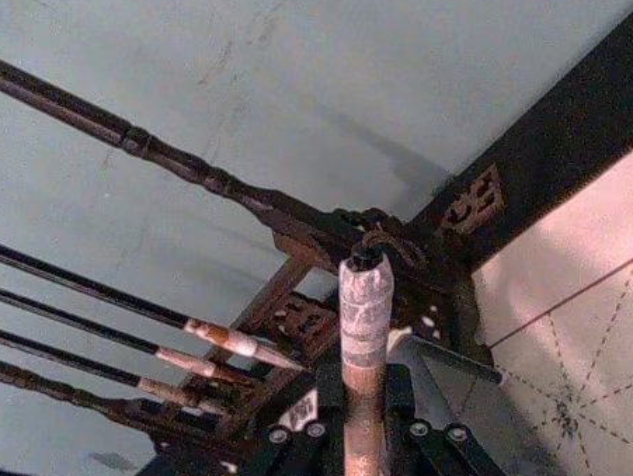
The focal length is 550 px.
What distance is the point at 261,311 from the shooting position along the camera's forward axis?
33.5 cm

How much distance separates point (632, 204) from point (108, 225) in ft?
1.29

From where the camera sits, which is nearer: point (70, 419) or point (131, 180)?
point (131, 180)

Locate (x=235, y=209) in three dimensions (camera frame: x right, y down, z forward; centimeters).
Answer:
(-6.5, -2.3, 44.7)

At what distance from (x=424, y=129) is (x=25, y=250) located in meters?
0.37

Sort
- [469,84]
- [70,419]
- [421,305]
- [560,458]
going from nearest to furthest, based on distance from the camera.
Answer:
1. [560,458]
2. [421,305]
3. [469,84]
4. [70,419]

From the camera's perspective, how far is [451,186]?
15.91 inches

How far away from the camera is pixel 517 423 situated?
0.25m

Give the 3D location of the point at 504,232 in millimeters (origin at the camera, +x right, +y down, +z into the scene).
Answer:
(110, -3, 320)

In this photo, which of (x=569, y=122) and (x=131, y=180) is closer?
(x=569, y=122)

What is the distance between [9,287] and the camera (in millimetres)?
551

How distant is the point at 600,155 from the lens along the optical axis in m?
0.28

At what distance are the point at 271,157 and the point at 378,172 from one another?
79 millimetres

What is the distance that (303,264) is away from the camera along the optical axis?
0.30 m

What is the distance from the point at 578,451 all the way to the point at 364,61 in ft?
0.79

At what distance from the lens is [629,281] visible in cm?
23.0

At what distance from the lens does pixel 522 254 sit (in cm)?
29.6

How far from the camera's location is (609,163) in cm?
26.3

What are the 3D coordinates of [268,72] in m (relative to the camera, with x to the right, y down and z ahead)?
(-0.031, -0.106, 0.350)

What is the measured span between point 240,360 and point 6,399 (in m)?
0.46

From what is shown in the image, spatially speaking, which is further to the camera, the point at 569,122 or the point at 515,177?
the point at 515,177

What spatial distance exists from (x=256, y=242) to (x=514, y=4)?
0.27m

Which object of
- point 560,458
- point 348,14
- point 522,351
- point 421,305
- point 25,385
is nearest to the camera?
point 560,458
